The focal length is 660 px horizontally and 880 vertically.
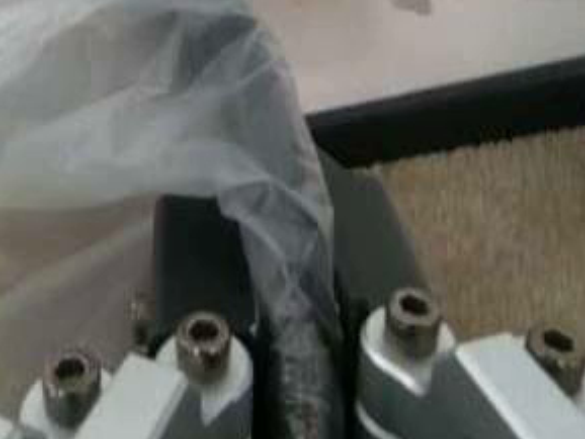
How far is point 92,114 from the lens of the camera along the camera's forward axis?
0.361ft

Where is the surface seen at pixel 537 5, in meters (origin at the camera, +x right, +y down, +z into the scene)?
(0.163, -0.110, 0.468)

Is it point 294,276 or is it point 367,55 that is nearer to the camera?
point 294,276

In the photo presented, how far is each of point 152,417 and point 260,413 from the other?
2.6cm

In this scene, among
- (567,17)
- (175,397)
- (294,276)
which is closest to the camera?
(175,397)

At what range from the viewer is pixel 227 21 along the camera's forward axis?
10.9cm

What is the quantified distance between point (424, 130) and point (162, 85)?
0.444 metres

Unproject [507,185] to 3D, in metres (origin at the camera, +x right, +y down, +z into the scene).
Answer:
(0.158, -0.020, 0.524)

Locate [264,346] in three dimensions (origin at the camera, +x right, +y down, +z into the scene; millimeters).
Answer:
(-4, 13, 94)

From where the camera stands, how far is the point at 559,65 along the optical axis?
0.501 metres

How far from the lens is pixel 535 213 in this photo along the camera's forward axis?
1.673 ft

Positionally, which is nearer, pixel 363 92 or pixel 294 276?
pixel 294 276

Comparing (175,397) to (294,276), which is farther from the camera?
(294,276)

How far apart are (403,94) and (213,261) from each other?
43.9 cm

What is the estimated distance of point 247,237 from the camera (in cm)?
10.1

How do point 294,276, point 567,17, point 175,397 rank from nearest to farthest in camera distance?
point 175,397
point 294,276
point 567,17

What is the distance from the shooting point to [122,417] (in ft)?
0.234

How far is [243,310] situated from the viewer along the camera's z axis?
0.093 meters

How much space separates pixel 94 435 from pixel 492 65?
0.475 meters

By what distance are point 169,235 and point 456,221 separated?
0.441 meters

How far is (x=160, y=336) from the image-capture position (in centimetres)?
8.9

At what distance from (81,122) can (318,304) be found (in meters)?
0.047

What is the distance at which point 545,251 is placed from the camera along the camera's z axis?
19.49 inches
